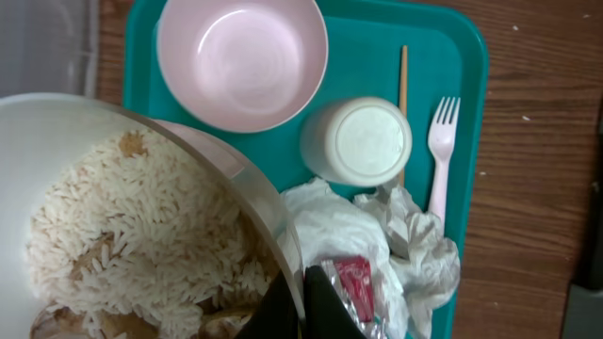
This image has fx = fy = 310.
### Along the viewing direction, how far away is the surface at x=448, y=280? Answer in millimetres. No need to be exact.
252 mm, roughly.

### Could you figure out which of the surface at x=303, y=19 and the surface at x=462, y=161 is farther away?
The surface at x=462, y=161, it's more distant.

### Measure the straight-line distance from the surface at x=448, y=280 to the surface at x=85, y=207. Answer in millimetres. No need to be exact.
Looks like 257 mm.

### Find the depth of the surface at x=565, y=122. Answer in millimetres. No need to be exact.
Roughly 292 mm from the viewpoint.

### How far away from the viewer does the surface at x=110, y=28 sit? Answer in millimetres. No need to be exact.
Roughly 252 mm.

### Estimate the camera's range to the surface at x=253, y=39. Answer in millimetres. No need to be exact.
It's about 251 mm away.

